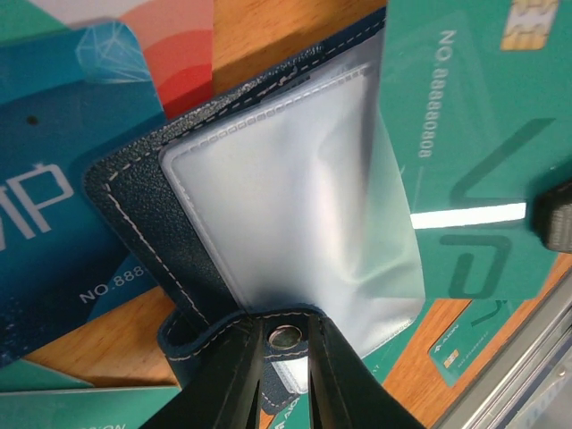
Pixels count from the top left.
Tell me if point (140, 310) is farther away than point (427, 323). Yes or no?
no
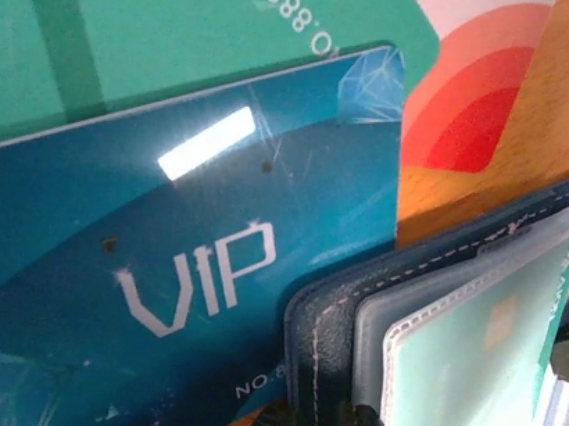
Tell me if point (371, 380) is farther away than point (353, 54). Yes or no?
yes
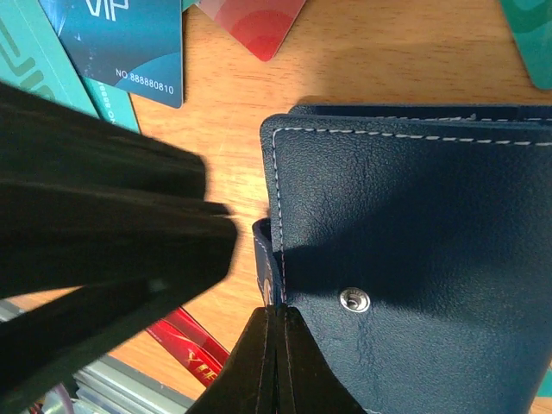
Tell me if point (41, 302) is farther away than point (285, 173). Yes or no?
yes
